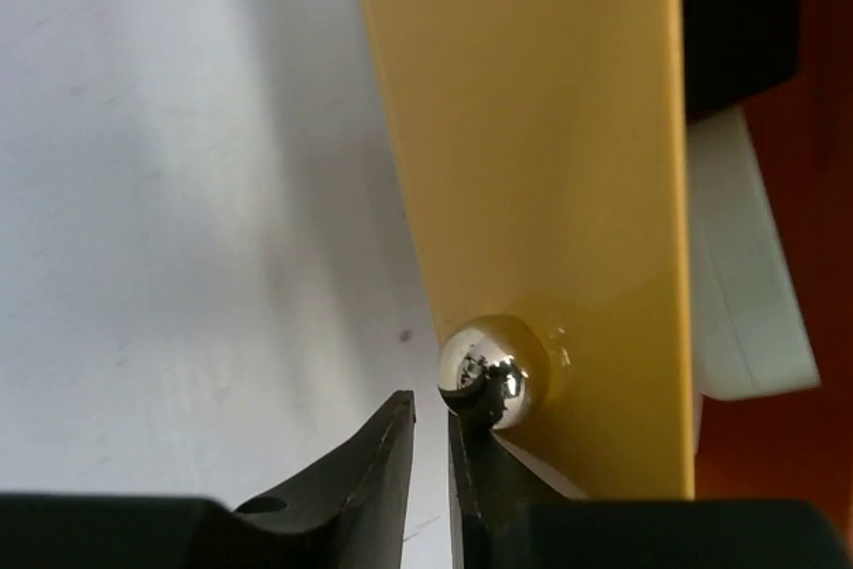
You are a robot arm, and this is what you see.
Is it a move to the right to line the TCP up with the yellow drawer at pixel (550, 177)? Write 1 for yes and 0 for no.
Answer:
1
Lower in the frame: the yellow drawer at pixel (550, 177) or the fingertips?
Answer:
the fingertips
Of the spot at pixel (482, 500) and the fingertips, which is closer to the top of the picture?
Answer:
the fingertips
